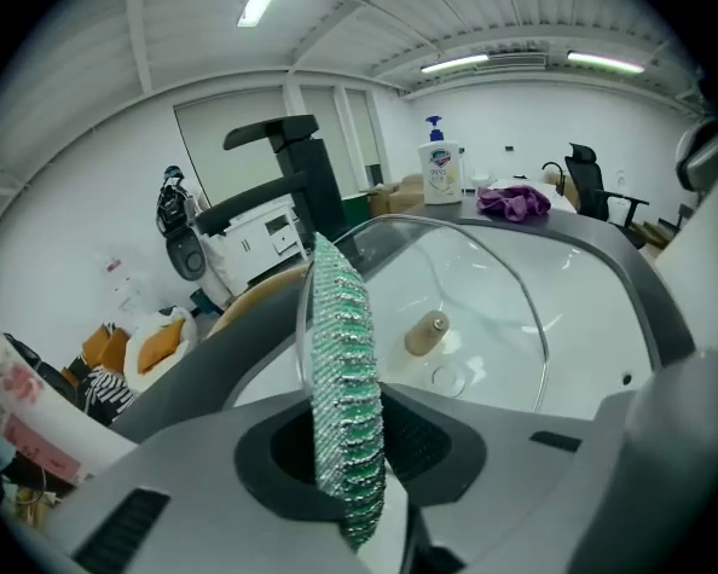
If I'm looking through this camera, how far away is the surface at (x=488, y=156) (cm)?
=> 306.2 cm
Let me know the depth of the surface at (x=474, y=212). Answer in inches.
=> 12.5 in
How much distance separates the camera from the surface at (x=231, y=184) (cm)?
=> 190.2 cm
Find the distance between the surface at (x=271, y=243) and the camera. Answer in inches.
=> 77.5 in
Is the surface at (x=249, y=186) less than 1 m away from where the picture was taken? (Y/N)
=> N
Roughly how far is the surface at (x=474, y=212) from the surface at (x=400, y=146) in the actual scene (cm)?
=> 454.6 cm
